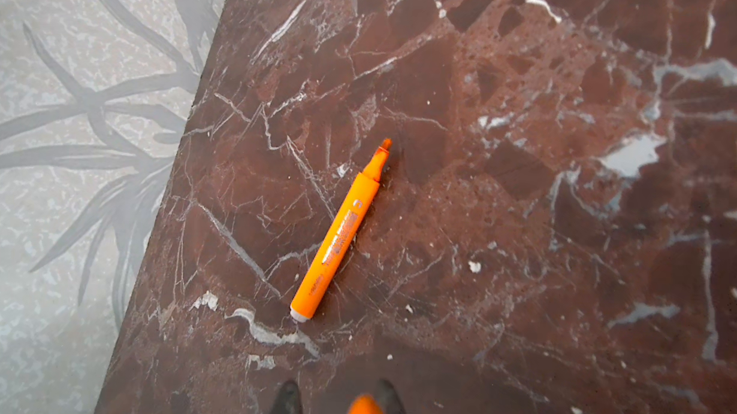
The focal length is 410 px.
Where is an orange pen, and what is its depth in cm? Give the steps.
Position in the image: (340, 235)
Edge pixels: (296, 320), (389, 139)
Size in pixels = sqrt((389 - 296)^2 + (320 - 139)^2) = 203 px
Actual size: about 12.3 cm
Distance = focal length * actual size / size in pixels = 410 * 12.3 / 203 = 24.8 cm
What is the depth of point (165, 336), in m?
0.418
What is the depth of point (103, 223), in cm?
57.9
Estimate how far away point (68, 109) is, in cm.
56.2
